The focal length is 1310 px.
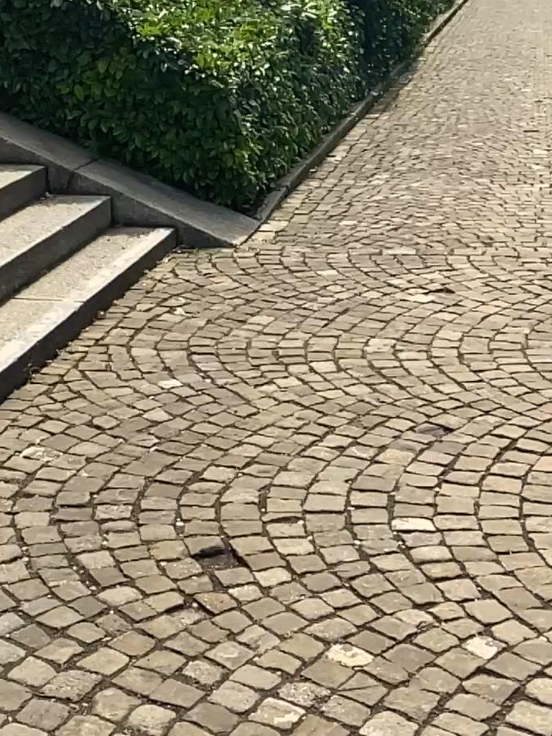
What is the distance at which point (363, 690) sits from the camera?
2.66 m

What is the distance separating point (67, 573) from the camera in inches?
123

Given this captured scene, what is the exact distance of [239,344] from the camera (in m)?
4.90

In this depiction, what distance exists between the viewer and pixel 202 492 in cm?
357

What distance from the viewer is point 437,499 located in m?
3.52

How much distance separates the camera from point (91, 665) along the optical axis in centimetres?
275

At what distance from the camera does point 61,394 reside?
4.28 m
